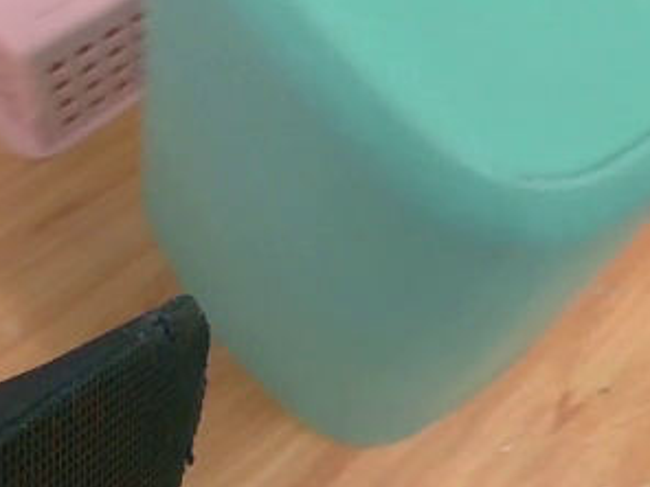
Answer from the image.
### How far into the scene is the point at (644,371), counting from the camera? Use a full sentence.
The camera sees the point at (644,371) at a depth of 491 mm.

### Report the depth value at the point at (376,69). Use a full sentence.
The camera's distance to the point at (376,69) comes out to 239 mm.

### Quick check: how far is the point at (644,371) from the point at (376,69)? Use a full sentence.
The distance of the point at (644,371) from the point at (376,69) is about 318 mm.

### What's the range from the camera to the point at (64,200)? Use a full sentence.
The camera is separated from the point at (64,200) by 489 mm.

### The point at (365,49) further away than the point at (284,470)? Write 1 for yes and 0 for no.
0

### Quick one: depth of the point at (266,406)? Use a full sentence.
Looking through the camera, the point at (266,406) is about 464 mm away.

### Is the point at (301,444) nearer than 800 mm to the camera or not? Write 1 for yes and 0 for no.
1

